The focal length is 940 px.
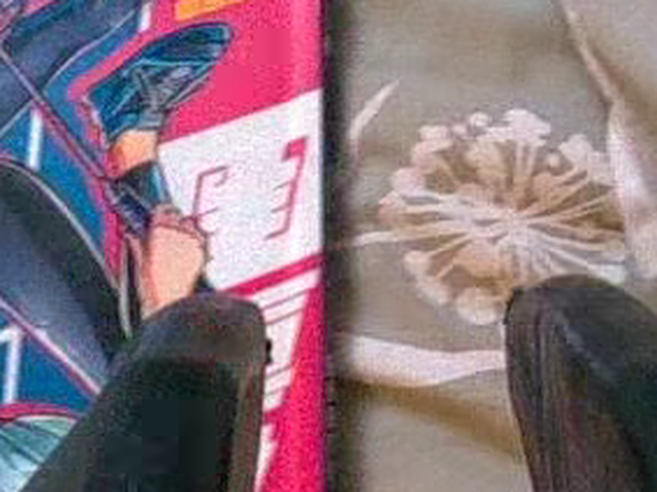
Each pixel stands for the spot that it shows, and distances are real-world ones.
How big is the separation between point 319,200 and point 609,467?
0.151 meters

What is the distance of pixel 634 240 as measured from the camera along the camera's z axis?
0.633ft

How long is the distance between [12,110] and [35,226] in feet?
0.108

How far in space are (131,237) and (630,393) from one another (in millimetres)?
162

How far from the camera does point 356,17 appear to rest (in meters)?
0.240

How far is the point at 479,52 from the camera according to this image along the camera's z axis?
23.1cm

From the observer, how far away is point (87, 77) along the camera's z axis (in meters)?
0.235

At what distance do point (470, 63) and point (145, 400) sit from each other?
0.571 feet

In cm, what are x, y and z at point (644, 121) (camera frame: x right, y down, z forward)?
(6.2, -2.5, 18.3)

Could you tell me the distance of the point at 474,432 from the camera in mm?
197

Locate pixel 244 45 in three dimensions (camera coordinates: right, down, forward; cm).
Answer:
(-2.1, -5.0, 23.6)

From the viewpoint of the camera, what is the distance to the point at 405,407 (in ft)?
0.661

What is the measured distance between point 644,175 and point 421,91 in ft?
0.209

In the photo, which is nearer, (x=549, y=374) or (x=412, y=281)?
(x=549, y=374)

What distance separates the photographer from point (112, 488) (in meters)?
0.064

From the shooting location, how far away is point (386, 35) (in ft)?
0.775

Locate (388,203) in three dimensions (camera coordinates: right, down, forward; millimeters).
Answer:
(14, -10, 219)

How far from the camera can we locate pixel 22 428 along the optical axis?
202 millimetres

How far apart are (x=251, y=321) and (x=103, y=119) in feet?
0.478
